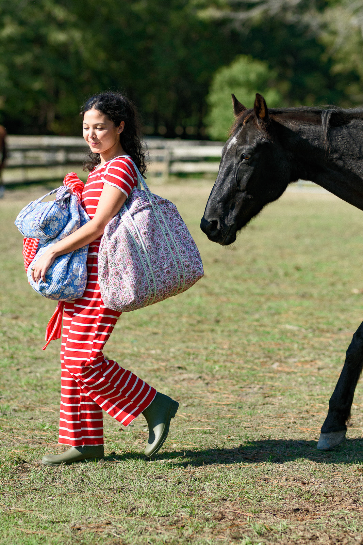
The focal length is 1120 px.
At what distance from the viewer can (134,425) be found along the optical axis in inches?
289

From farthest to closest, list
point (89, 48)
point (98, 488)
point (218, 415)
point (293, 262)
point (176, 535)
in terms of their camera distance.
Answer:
1. point (89, 48)
2. point (293, 262)
3. point (218, 415)
4. point (98, 488)
5. point (176, 535)

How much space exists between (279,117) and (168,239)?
140cm

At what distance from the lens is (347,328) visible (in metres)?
11.4

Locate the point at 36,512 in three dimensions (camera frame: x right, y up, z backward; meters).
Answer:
(-0.63, -1.04, -4.87)

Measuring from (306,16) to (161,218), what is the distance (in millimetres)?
62426

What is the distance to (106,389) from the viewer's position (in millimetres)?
5730

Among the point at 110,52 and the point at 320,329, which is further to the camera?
the point at 110,52

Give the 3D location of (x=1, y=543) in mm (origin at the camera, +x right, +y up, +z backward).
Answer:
(-708, -1064, -4406)

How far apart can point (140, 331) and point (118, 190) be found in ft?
19.7

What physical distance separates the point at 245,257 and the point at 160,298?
13339mm

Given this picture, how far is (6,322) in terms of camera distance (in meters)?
11.5

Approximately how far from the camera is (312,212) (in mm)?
30297

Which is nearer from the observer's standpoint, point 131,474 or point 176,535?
point 176,535

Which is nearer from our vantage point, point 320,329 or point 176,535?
point 176,535

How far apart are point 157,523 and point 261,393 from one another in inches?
142

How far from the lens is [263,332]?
1120cm

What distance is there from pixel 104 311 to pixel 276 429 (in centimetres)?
187

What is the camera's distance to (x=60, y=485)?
5398mm

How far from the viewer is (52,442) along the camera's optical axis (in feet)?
21.3

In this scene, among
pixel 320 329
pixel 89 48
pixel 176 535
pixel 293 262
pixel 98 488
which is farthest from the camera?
pixel 89 48

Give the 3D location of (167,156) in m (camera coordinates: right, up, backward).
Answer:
(-0.59, 4.81, -46.37)

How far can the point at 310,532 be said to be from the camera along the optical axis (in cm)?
457
